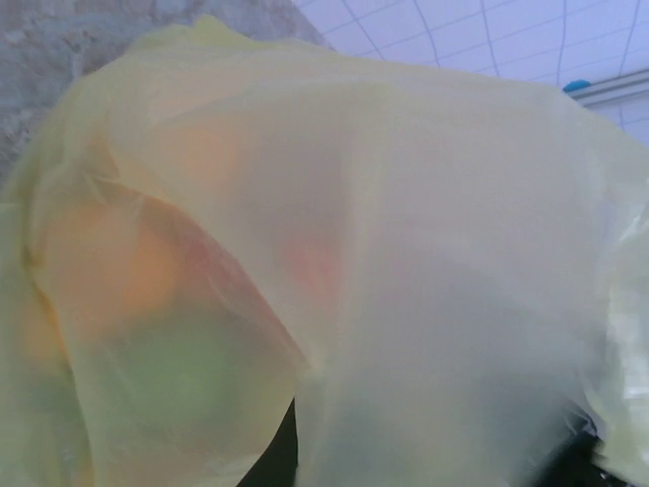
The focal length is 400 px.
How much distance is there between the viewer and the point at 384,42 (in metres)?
0.582

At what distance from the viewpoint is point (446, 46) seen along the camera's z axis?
595 mm

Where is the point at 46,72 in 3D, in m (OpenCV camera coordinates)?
(-0.155, -0.097, 0.220)

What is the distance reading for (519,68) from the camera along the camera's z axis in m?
0.657

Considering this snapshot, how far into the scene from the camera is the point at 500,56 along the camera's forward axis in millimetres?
622

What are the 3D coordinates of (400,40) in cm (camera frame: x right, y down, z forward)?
(11.2, -30.0, 57.8)

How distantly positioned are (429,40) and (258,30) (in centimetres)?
29.9

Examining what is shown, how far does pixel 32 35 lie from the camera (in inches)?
8.52

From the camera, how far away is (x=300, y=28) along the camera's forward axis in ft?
1.556

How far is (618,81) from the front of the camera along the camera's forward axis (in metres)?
0.684

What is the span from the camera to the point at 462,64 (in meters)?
0.642

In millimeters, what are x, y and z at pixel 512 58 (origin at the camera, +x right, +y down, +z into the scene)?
(303, -299, 629)

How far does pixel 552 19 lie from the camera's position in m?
0.547
